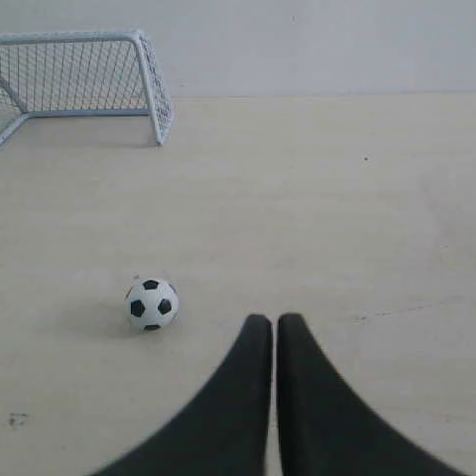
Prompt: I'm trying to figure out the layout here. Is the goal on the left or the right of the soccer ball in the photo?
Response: left

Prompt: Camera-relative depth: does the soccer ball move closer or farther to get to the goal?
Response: farther

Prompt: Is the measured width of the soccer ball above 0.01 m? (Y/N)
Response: Y

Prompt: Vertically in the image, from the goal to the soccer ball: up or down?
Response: down

